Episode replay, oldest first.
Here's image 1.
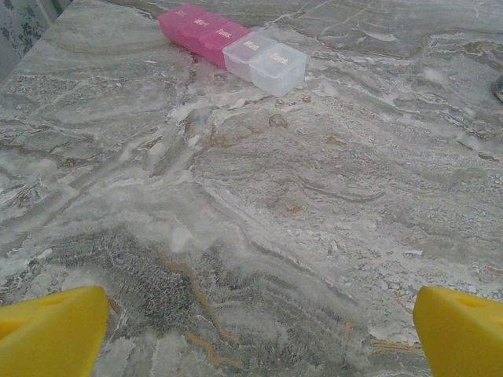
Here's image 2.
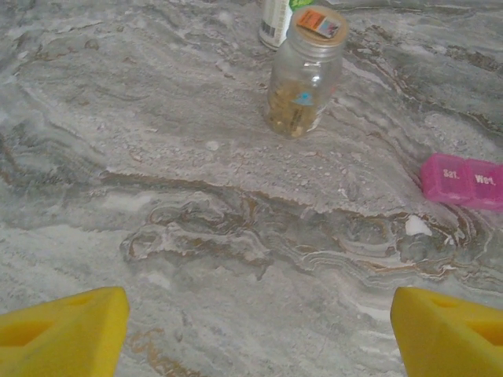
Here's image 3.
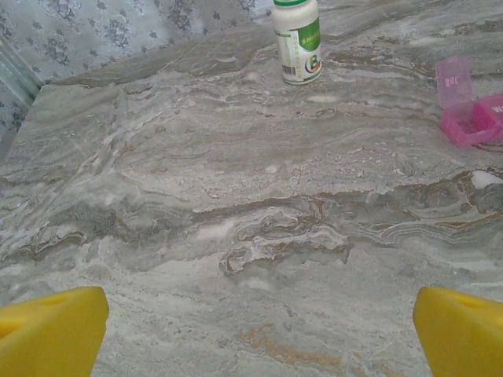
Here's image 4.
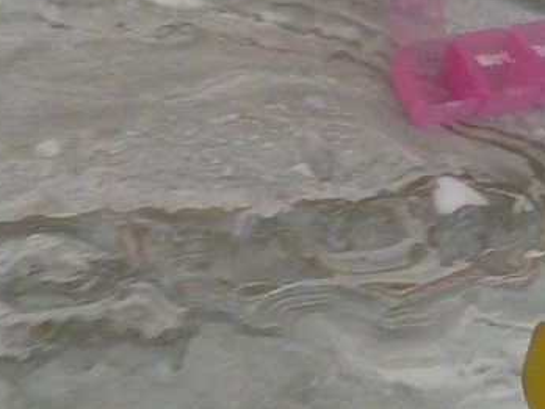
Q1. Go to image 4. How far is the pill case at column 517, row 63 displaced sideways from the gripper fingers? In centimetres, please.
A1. 13.4 centimetres to the right.

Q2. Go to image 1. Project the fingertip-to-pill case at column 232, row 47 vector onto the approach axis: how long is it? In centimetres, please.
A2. Approximately 19.8 centimetres.

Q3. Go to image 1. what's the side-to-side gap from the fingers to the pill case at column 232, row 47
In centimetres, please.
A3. For the pill case at column 232, row 47: 2.2 centimetres to the left.

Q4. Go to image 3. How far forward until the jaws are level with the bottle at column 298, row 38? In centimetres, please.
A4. The bottle at column 298, row 38: 30.0 centimetres.

